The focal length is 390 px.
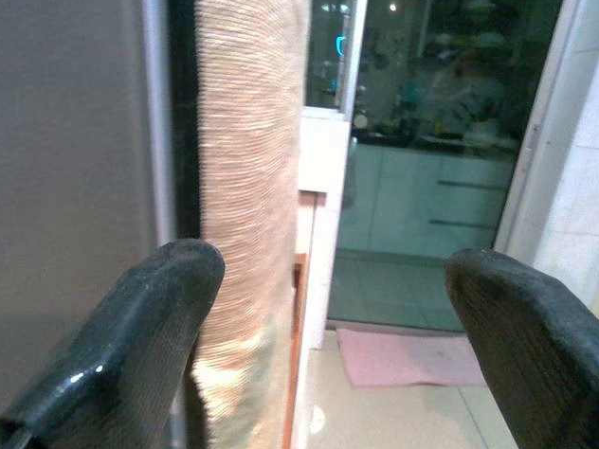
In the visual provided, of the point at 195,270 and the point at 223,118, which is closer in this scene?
the point at 195,270

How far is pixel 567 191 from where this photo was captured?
1076 millimetres

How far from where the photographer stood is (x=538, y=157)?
3.646 feet

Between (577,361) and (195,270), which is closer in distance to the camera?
(577,361)

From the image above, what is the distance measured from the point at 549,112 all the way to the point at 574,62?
0.434 ft

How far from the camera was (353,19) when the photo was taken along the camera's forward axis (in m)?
0.96

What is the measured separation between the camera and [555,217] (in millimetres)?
1106

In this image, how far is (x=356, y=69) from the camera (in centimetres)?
97.0

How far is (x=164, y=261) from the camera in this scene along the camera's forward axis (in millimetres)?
78

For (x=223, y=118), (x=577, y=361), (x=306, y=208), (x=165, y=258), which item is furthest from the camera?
(x=306, y=208)

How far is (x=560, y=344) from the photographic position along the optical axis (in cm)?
6.0

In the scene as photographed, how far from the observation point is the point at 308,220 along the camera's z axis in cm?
73.6

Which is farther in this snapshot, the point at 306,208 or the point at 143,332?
the point at 306,208

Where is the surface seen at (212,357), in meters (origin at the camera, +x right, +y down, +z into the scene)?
(-0.040, 0.061, 0.180)

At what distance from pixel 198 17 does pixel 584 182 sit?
48.93 inches

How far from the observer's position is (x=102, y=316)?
6.3cm

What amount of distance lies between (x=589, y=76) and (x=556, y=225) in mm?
404

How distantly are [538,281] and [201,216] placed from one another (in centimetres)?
12.0

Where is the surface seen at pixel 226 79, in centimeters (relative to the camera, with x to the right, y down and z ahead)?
(-2.7, -5.4, 14.4)

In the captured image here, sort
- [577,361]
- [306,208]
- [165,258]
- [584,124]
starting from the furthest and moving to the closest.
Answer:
[584,124], [306,208], [165,258], [577,361]

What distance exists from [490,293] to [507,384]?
17 millimetres

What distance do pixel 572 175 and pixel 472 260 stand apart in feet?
3.99

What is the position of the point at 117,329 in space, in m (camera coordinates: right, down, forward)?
(-0.028, 0.016, 0.060)
